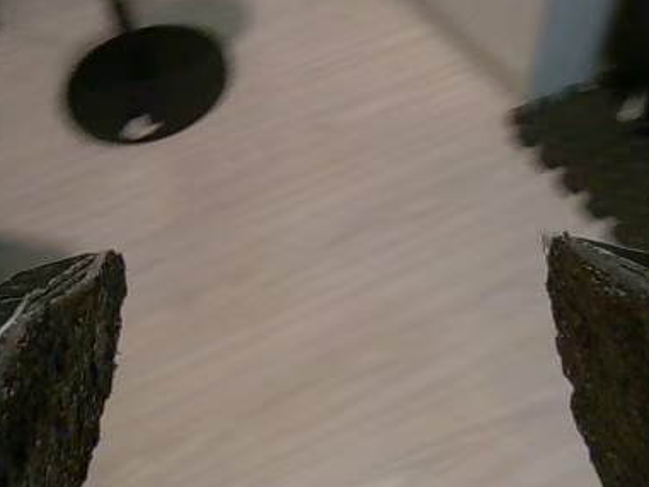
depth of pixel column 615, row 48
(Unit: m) ~1.021 meters
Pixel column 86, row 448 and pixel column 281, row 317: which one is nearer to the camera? pixel column 86, row 448
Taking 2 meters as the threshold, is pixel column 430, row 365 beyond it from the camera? no
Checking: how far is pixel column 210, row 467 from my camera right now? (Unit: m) ~0.827 meters
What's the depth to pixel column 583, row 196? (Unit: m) ~0.977 meters
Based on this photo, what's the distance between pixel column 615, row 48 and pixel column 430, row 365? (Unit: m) ~0.539 meters
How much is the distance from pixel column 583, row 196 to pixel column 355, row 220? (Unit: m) ~0.311 meters
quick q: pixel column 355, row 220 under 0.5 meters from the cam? no
